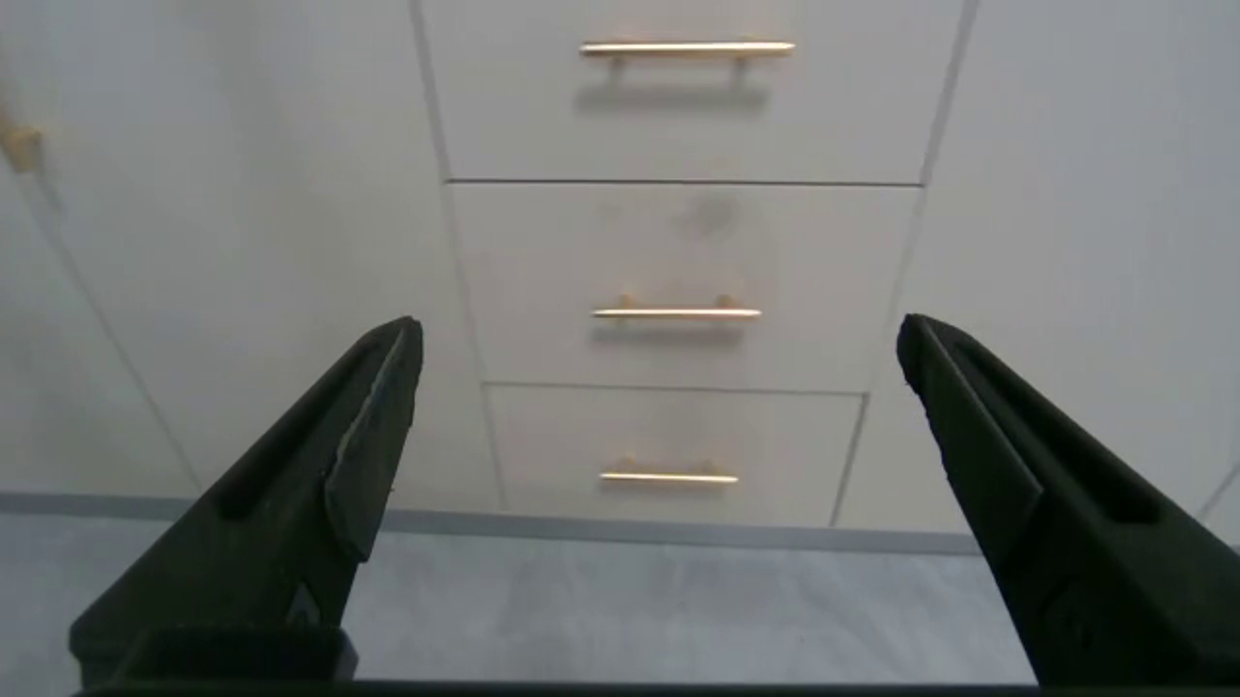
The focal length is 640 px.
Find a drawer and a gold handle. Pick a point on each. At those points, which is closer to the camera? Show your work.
Drawer: pixel (816, 115), depth ~ 50.8 cm
Gold handle: pixel (725, 312), depth ~ 61.4 cm
Depths: 50.8 < 61.4
Closer to the camera: drawer
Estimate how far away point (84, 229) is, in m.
0.609
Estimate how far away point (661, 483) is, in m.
0.783
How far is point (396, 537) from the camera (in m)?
0.871
